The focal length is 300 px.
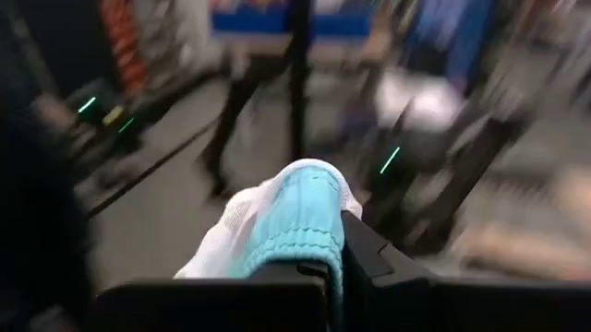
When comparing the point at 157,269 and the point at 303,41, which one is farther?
the point at 157,269

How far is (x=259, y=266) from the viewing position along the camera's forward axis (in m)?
0.07

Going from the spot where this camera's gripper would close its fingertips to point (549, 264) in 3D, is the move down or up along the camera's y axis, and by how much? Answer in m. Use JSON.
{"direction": "down", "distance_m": 0.229}

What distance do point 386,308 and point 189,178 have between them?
7.877 ft

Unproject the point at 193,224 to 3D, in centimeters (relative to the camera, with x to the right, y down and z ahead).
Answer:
(-66.5, 36.4, 188.4)

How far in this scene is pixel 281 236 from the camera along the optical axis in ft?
0.24

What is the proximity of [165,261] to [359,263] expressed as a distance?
71.33 inches

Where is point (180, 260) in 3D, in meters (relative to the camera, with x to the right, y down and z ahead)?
(-0.656, 0.519, 1.649)

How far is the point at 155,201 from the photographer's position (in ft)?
6.72

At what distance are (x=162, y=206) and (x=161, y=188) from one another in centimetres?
20.1

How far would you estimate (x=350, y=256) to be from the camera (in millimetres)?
72

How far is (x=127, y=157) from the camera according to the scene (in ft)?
8.17

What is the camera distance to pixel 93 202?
200.5 centimetres

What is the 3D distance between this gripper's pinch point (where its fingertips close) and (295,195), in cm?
2.3

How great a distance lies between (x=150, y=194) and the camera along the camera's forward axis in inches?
83.13

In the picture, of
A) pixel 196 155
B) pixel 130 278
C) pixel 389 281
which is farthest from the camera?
pixel 196 155

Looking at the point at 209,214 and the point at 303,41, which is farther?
the point at 209,214

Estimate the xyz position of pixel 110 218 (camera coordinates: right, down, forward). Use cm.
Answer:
(-120.3, 32.6, 189.1)

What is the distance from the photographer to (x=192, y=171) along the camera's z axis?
2367 millimetres

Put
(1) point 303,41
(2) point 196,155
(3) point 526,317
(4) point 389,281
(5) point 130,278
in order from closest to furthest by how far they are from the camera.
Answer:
1. (3) point 526,317
2. (4) point 389,281
3. (1) point 303,41
4. (5) point 130,278
5. (2) point 196,155

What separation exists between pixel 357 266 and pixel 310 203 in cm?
2.5

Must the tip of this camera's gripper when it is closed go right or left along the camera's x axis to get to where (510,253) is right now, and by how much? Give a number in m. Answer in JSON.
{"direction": "right", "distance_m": 0.546}

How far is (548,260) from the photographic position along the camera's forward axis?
0.76m

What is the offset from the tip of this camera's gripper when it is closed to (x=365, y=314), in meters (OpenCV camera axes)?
(0.003, 0.012, -0.047)

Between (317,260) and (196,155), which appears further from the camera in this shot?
(196,155)

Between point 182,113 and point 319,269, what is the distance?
137.75 inches
